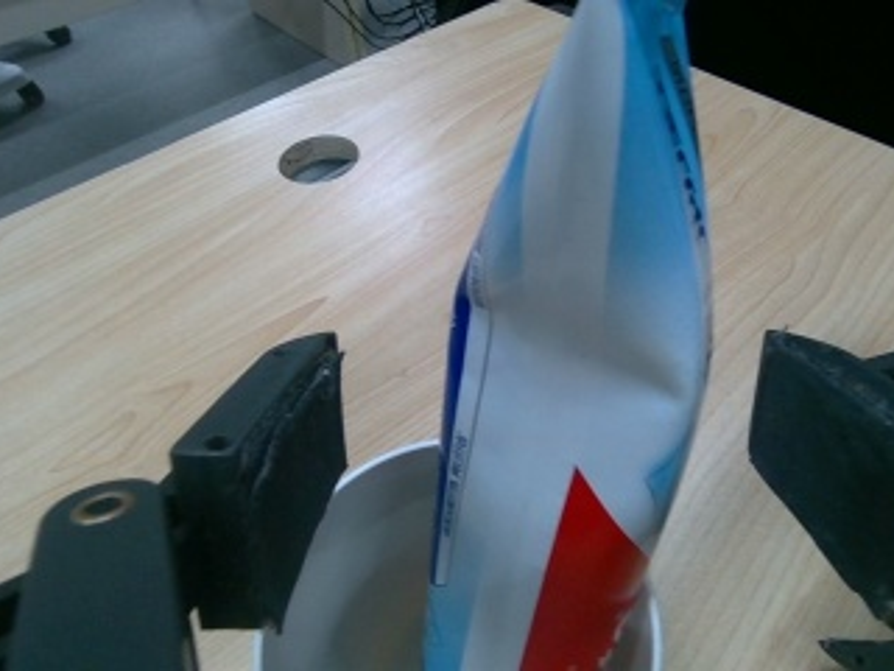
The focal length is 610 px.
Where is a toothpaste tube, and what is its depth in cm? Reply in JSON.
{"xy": [579, 328], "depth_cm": 8.4}
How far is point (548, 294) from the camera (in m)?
0.08
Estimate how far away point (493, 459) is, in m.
0.10
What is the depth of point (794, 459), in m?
0.09
